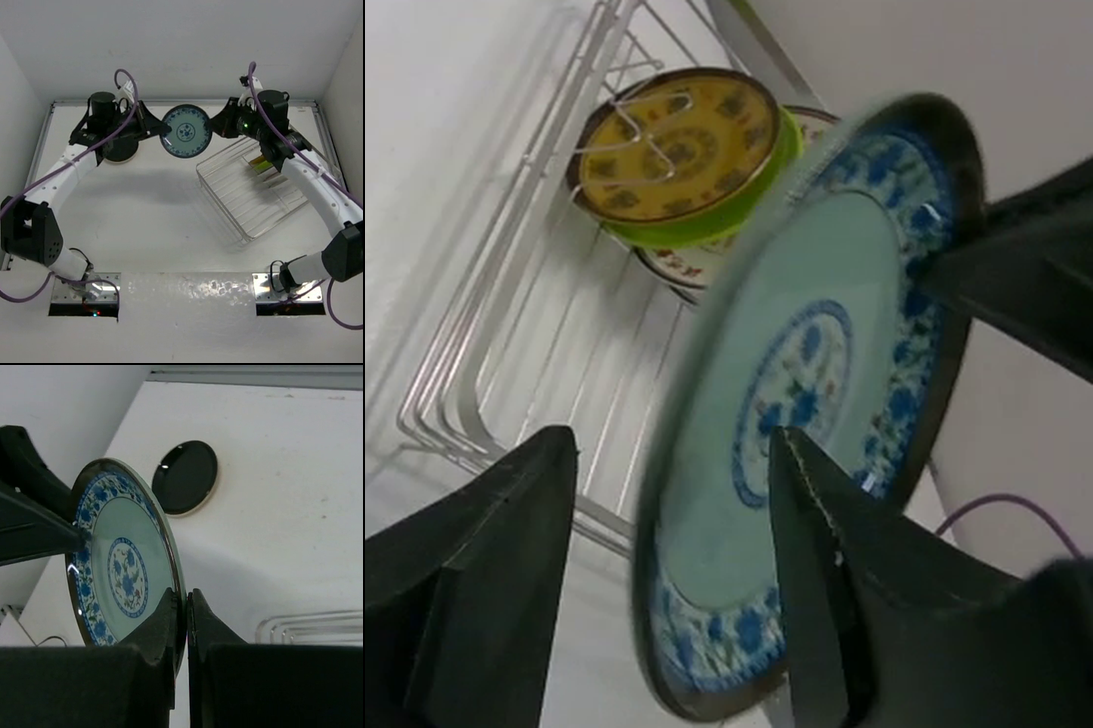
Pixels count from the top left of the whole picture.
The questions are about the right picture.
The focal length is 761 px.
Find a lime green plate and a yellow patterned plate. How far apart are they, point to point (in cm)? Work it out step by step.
Lime green plate: pixel (693, 230), depth ≈ 48.0 cm
Yellow patterned plate: pixel (673, 147), depth ≈ 51.1 cm
Difference across the image ≈ 6.3 cm
Depth difference = 51.1 − 48.0 = 3.1 cm
Distance = √(difference across the image² + depth difference²) = √(6.3² + 3.1²) = 7.0 cm
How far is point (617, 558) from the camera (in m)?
0.505
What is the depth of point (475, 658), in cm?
8.0
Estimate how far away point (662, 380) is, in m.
0.567
